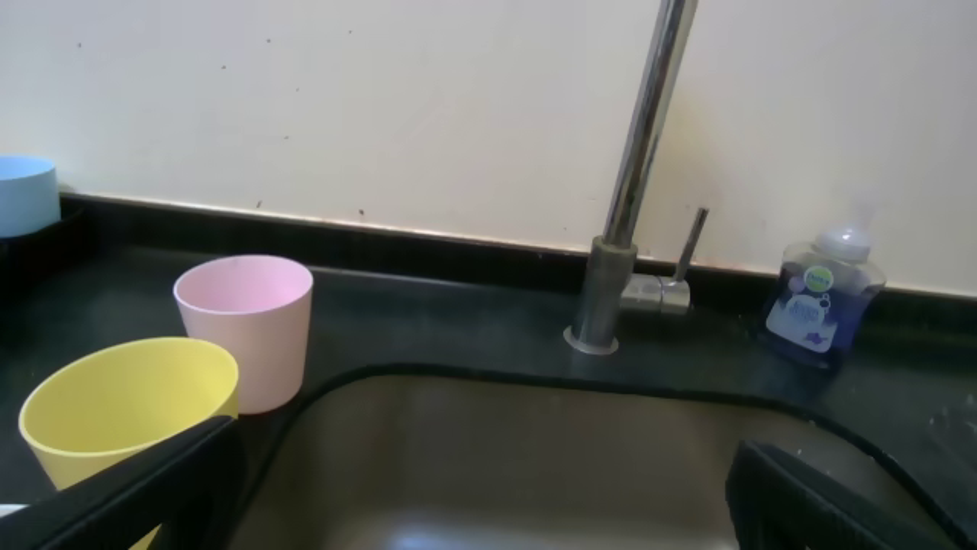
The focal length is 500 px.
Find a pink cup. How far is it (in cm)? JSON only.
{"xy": [246, 332], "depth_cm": 26.6}
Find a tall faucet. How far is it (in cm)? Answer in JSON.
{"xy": [634, 184], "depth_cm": 34.3}
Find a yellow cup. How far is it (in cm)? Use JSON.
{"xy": [130, 423], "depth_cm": 23.5}
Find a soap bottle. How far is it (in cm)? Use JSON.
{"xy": [823, 295], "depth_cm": 38.7}
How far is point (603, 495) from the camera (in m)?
0.32
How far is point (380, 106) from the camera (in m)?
0.41
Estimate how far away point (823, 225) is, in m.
0.46
